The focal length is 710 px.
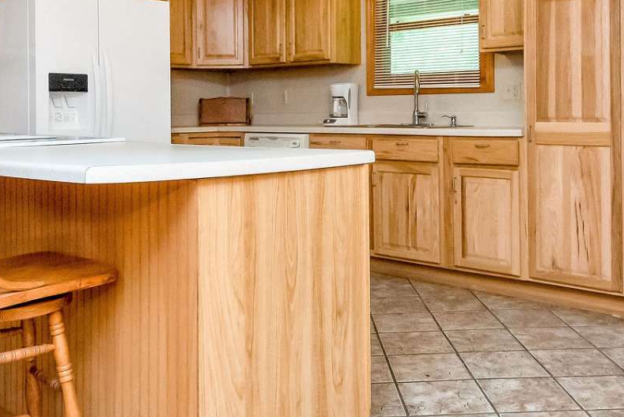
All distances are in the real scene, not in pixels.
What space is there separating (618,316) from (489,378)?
44.7 inches

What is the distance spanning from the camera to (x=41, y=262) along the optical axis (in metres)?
1.88

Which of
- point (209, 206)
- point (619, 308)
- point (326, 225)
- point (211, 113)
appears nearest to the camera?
point (209, 206)

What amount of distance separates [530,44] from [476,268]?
4.22 feet

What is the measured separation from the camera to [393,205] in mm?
4417

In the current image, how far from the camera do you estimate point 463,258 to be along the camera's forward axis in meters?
4.12

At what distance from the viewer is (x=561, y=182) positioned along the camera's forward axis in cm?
362

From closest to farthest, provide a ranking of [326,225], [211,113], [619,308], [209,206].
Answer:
[209,206]
[326,225]
[619,308]
[211,113]

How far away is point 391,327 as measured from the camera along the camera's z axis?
346 cm

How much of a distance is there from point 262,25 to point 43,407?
153 inches

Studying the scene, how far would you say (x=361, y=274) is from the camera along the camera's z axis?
2038 mm

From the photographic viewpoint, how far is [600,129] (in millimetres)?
3448

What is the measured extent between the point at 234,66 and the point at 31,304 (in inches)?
163

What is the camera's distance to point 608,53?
133 inches

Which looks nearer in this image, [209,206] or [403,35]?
[209,206]

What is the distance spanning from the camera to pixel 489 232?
3970 mm

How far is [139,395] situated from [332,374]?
1.64 ft

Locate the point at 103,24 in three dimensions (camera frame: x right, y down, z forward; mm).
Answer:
(-1328, -1190, 4542)

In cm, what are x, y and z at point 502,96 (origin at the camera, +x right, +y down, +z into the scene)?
(122, -73, 446)

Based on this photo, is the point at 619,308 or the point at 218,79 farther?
the point at 218,79

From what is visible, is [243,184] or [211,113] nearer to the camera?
[243,184]

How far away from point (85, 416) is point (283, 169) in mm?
886

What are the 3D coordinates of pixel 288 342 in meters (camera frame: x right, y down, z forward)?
(-0.06, 0.33, 1.84)
